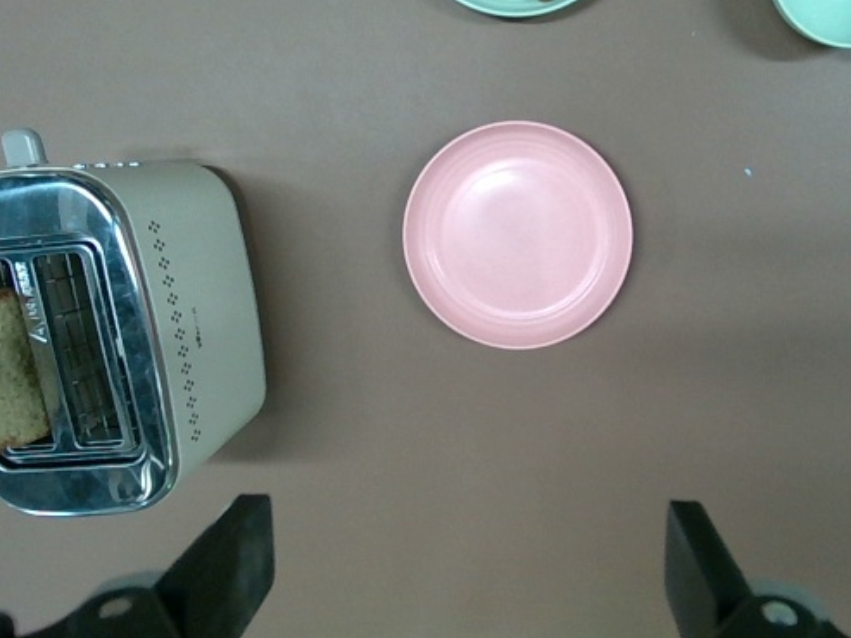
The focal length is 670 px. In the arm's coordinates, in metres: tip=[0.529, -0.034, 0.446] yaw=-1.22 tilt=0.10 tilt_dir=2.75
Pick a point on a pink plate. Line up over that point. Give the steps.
Pink plate: pixel (516, 218)
Spot straight below the gripper: (534, 274)
Gap right in the picture ≈ -0.014 m
Gap up in the picture ≈ 0.051 m
Picture right, in the arm's axes = (cos(yaw), sin(yaw)) = (cos(-1.22), sin(-1.22)) = (0.344, -0.939)
Picture up, in the arm's axes = (-sin(yaw), cos(yaw)) = (0.939, 0.344)
Move = gap right * picture right + gap up * picture up = -0.014 * (0.344, -0.939) + 0.051 * (0.939, 0.344) = (0.043, 0.031) m
Goal = tip + move = (0.529, -0.034) + (0.043, 0.031) = (0.572, -0.003) m
Length of the move = sqrt(0.043^2 + 0.031^2) = 0.053 m
Lined up already (within 0.02 m)? 0.053 >= 0.02, so no
